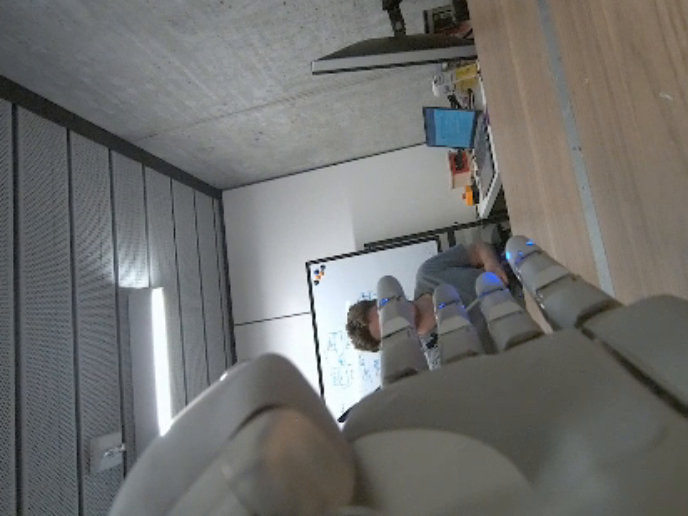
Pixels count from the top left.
Please report the distance between the lens and the spot at pixel (242,167).
2.40 m

Estimate the camera's range to the spot at pixel (119,49).
1.39 m

Compute the depth of the spot at pixel (77,109) in camera coordinates.
1.68 m

How far apart, point to point, are the spot at pixel (216,289) and the spot at pixel (119,49)?
1.33 m

Give the 3D distance separating the spot at pixel (291,314) and the spot at pixel (77,109).
1.40 m

I need the actual distance from the spot at pixel (242,167) to the spot at pixel (338,186), not the on-screen one.
0.61 m

